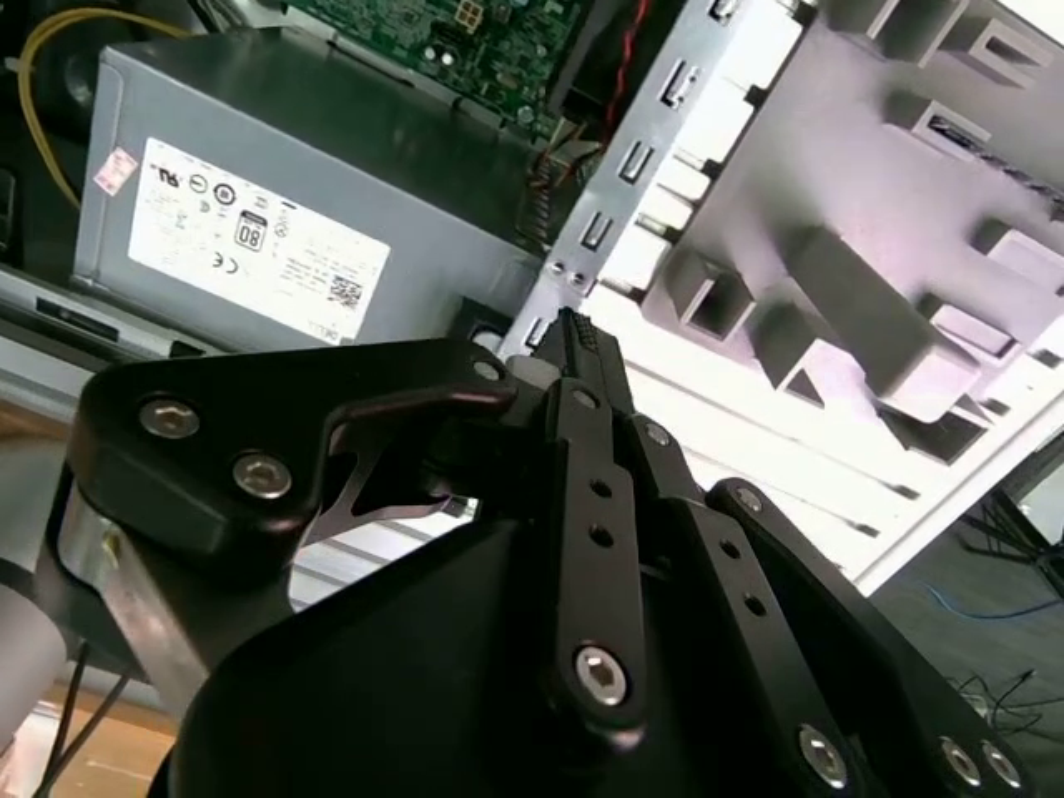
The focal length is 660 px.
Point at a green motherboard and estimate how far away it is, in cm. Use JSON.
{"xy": [496, 50], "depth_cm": 30.6}
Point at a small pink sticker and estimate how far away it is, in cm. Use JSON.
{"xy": [120, 165], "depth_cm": 20.0}
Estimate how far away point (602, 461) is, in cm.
10.3
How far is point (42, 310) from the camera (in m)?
0.216
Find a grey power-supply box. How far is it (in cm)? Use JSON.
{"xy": [286, 198], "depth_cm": 20.4}
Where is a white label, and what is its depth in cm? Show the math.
Pixel: (211, 228)
Endpoints: (137, 197), (372, 295)
Size in pixels = √((372 - 137)² + (295 - 197)²) = 255 px
Real size ≈ 7.8 cm
Depth = focal length · real size / size in pixels = 660 · 7.8 / 255 = 20.2 cm
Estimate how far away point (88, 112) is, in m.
0.337
